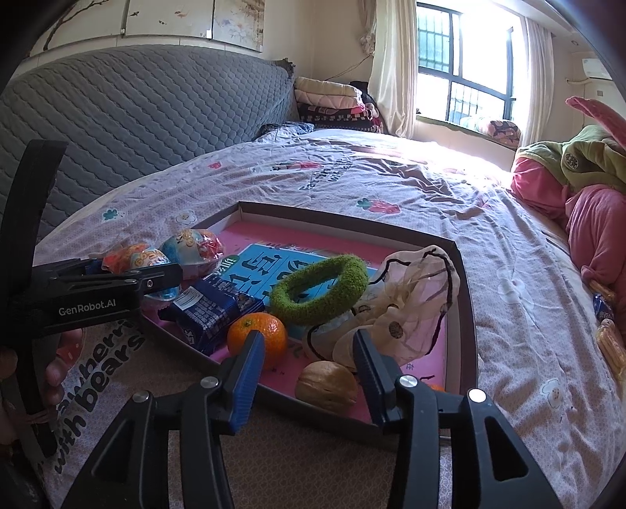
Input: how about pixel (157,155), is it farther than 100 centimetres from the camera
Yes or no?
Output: no
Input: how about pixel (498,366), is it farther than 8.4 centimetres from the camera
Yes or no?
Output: yes
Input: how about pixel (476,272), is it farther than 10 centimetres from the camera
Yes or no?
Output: yes
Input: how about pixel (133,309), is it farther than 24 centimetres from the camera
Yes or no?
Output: no
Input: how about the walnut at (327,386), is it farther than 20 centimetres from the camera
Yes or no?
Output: no
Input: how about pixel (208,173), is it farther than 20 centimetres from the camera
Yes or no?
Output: yes
